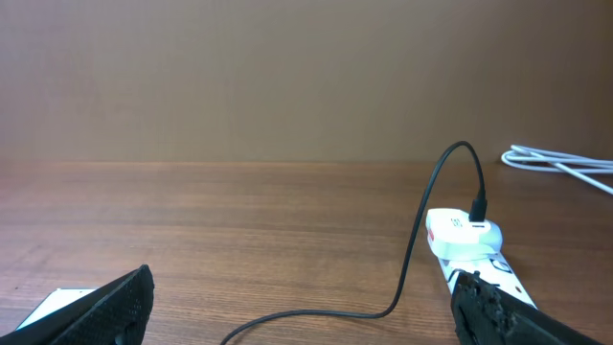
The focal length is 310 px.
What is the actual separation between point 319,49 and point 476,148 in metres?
0.36

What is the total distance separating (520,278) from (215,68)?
1.863 feet

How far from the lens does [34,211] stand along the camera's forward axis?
513mm

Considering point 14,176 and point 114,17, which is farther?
point 14,176

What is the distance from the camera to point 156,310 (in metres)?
0.32

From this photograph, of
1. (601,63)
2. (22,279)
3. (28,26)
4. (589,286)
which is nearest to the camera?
(589,286)

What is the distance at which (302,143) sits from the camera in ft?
2.08

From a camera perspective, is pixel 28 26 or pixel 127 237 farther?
pixel 28 26

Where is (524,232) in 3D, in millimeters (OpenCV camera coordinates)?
(295, 81, 410)

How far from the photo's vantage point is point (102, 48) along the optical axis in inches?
23.09

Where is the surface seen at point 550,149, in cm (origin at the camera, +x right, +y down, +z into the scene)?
(47.9, -4.4, 59.7)

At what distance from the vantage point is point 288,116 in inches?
24.15

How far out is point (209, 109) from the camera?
0.62m

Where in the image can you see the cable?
[409,250]

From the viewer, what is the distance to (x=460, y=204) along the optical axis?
1.568ft

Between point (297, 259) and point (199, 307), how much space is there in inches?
4.80

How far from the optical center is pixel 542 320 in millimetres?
64

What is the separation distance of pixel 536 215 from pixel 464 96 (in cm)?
24.0
